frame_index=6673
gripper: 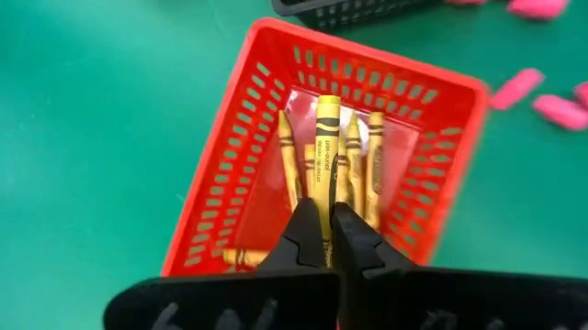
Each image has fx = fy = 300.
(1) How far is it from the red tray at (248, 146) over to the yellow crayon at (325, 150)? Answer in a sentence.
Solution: I'd say 89 mm.
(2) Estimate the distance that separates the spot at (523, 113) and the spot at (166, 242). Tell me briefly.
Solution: About 254 mm.
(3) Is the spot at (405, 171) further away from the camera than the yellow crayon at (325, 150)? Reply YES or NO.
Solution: YES
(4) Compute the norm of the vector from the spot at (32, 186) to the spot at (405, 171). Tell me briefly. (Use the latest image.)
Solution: Best guess: 292 mm.
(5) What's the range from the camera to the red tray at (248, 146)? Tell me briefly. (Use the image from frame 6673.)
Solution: 184 mm or so.
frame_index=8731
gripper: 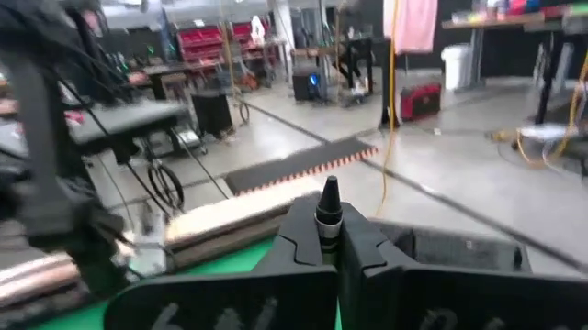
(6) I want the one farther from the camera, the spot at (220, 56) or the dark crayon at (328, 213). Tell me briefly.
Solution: The spot at (220, 56), I'd say.
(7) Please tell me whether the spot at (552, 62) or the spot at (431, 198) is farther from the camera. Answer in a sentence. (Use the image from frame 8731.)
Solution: The spot at (552, 62) sits farther back.
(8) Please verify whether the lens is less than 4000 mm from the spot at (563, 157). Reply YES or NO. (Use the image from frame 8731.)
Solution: YES
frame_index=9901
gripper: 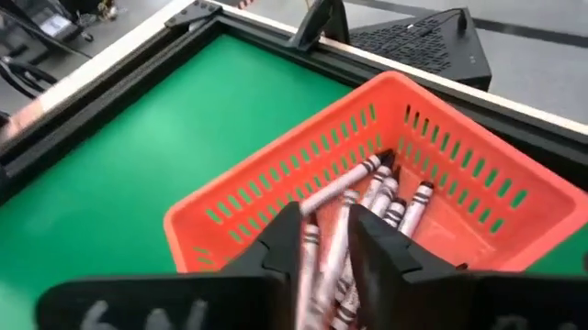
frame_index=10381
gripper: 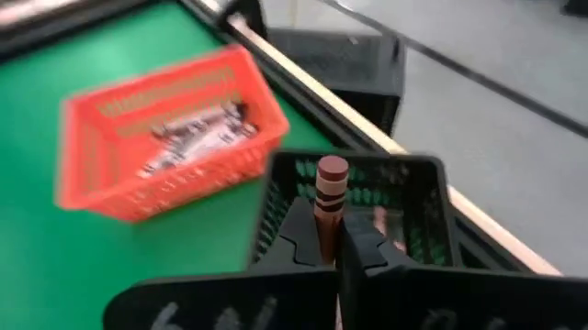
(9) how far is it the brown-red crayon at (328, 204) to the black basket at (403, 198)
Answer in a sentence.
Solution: The distance is about 136 mm.
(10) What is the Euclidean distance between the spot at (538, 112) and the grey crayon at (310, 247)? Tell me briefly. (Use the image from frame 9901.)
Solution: Close to 161 mm.
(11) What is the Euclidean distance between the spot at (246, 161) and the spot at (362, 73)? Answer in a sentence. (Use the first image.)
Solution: I'd say 88 mm.
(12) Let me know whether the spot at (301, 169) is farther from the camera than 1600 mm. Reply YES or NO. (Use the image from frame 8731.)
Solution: YES
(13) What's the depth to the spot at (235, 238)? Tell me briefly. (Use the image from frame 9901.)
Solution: Around 183 mm.
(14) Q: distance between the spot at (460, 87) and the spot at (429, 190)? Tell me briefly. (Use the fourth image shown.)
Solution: About 1532 mm.
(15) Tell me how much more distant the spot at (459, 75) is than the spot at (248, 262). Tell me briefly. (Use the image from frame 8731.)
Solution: Roughly 3895 mm farther from the camera.
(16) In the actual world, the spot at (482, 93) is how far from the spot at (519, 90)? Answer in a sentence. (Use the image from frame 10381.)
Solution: It comes to 172 mm.
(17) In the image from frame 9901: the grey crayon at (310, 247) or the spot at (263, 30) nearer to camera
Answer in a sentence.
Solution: The grey crayon at (310, 247) is the nearer one.
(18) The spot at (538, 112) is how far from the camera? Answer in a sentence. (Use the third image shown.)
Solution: That's 179 mm.
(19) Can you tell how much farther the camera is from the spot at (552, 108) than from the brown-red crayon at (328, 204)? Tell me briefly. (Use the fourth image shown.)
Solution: Looks like 1248 mm.
